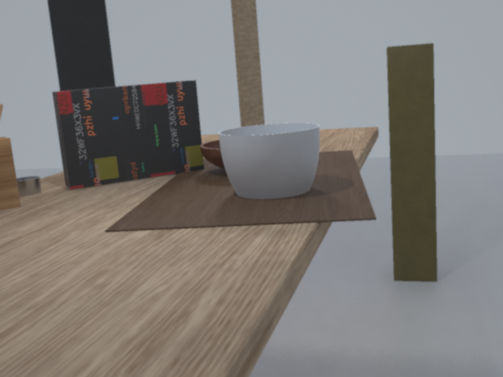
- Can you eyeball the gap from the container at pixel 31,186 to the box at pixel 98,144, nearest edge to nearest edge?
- 39 millimeters.
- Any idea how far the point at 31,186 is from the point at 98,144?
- 124 millimeters.
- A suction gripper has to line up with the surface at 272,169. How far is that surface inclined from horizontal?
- 79 degrees.
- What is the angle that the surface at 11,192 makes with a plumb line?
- 0 degrees.
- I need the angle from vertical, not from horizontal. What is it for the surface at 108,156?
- 0 degrees.
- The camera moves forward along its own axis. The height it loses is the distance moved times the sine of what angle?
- 11 degrees.
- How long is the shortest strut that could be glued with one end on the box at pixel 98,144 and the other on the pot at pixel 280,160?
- 192 millimeters.
